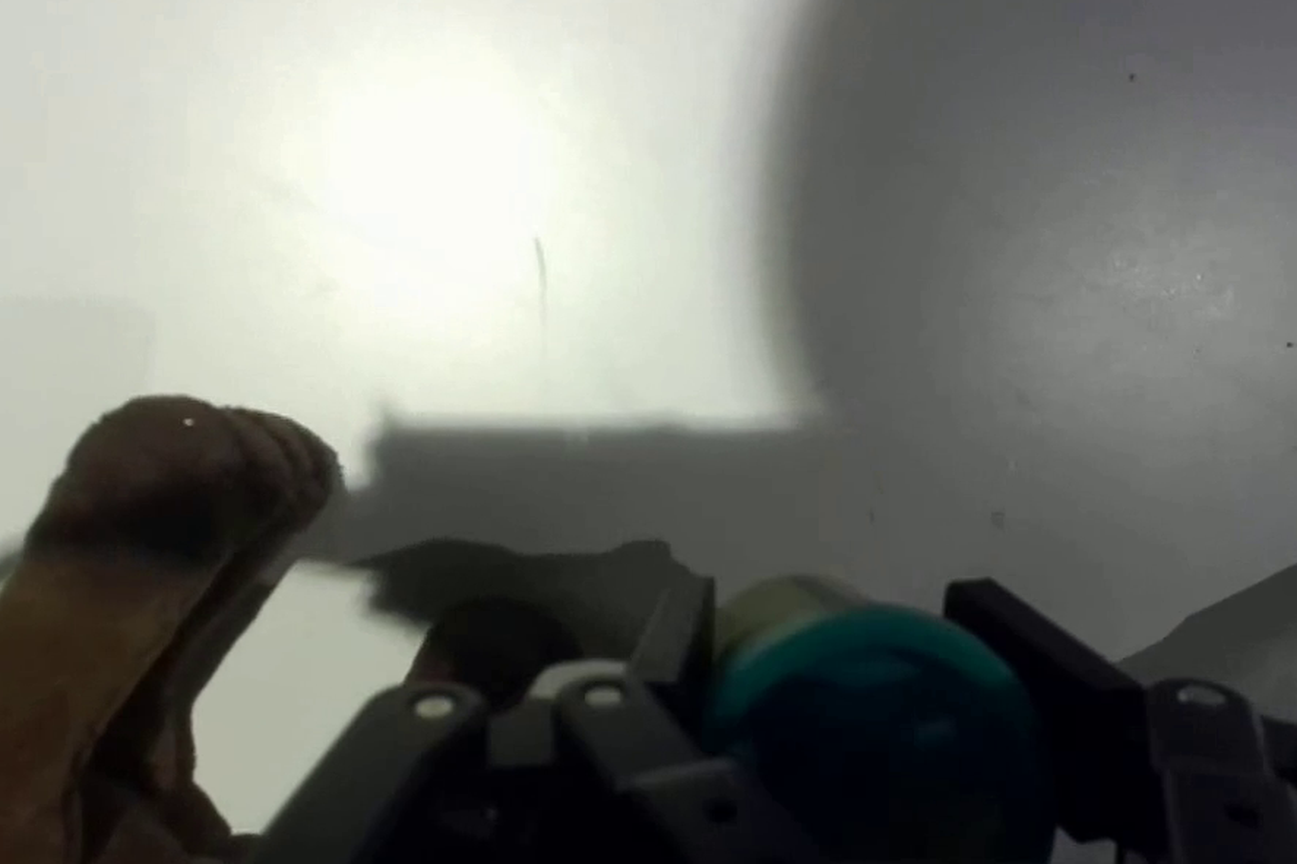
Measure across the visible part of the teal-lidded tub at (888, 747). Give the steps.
True size ≈ 4.5 cm
Opposite edges: (710, 686), (1055, 784)
Size in the image = √((1055 − 710)² + (784 − 686)²) = 359 px
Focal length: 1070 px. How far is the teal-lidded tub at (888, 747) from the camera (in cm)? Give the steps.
Depth = focal length × true size / size in the image = 1070 × 4.5 / 359 = 13.4 cm
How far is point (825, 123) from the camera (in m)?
0.216
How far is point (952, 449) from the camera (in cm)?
22.8
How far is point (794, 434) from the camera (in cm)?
22.4
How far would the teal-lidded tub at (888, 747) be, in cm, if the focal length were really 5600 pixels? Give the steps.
Depth = focal length × true size / size in the image = 5600 × 4.5 / 359 = 70.2 cm
